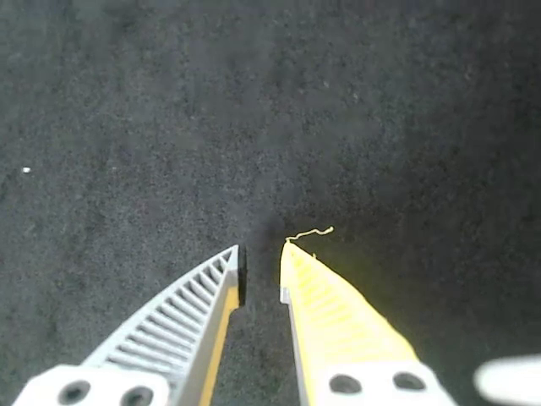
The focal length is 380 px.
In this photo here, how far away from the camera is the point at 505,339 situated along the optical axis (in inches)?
4.64

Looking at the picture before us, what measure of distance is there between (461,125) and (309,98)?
0.045 m

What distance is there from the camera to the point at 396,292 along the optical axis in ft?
0.403

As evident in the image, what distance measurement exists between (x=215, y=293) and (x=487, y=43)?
104 mm

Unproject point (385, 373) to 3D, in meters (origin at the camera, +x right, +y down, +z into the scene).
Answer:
(0.024, 0.034, 0.074)

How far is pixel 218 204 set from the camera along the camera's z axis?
0.432 feet

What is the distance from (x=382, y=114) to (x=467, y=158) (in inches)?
1.11

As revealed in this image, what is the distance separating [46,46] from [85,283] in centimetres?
8.8

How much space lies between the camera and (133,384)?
71 mm

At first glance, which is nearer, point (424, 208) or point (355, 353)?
point (355, 353)

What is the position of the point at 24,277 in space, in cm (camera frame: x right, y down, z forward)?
(-9.3, 3.1, 15.1)

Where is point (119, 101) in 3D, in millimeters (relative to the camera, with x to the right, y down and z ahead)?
(-50, -34, 135)

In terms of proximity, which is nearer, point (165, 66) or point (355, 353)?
point (355, 353)

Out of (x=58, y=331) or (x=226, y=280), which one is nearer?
(x=226, y=280)

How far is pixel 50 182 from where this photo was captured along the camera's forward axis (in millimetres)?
144

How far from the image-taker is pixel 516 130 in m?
0.111

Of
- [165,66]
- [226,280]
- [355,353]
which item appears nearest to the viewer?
[355,353]

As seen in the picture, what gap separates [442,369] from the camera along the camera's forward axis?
12.2cm

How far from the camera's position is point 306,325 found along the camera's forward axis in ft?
0.299

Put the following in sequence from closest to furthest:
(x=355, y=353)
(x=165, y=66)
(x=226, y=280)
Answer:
(x=355, y=353)
(x=226, y=280)
(x=165, y=66)

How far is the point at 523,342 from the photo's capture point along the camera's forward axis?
0.384ft
